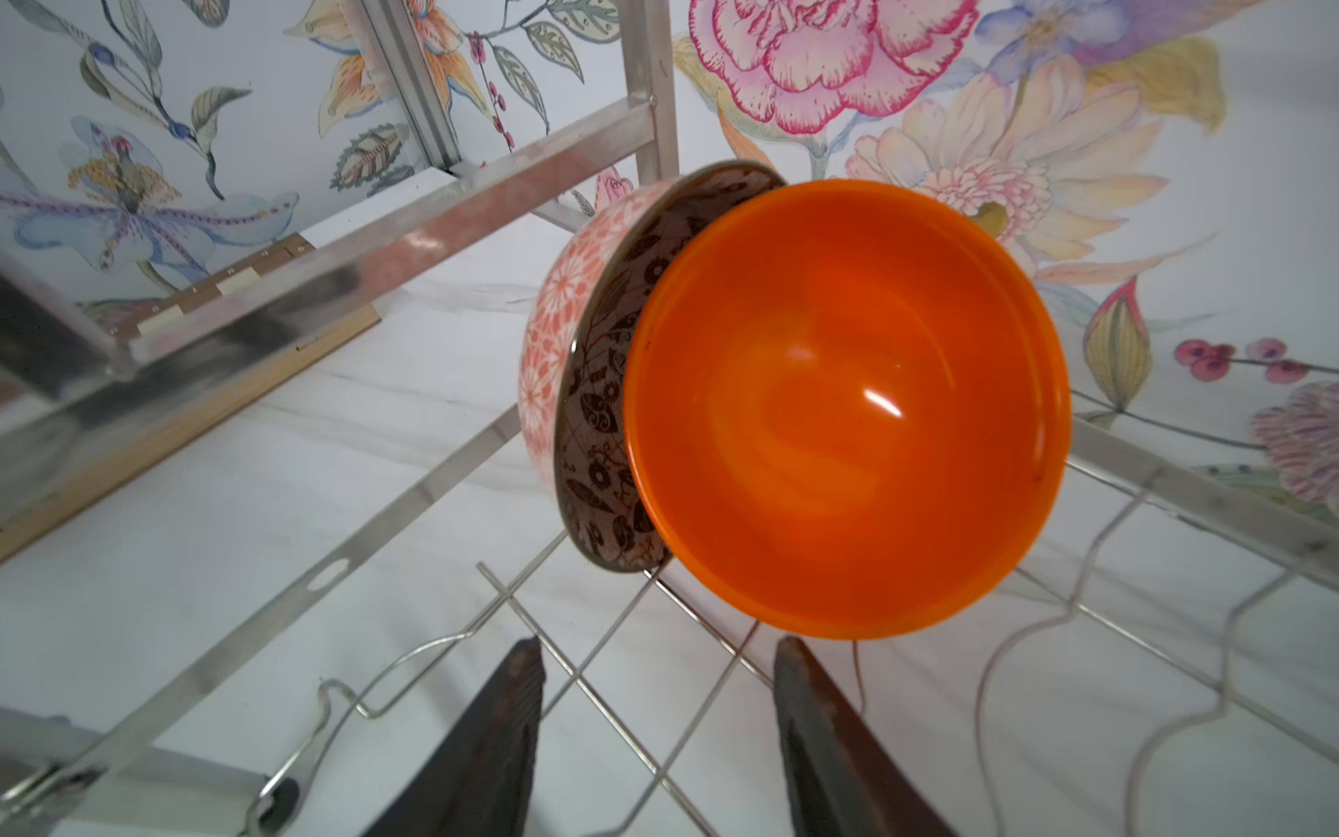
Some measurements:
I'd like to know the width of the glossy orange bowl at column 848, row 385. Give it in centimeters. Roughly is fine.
11 centimeters.
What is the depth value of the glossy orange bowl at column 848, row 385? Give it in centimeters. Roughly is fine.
14 centimeters.
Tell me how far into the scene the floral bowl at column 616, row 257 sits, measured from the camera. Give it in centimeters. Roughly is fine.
9 centimeters.
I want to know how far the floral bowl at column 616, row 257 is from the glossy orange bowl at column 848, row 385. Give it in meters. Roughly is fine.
0.09 meters.
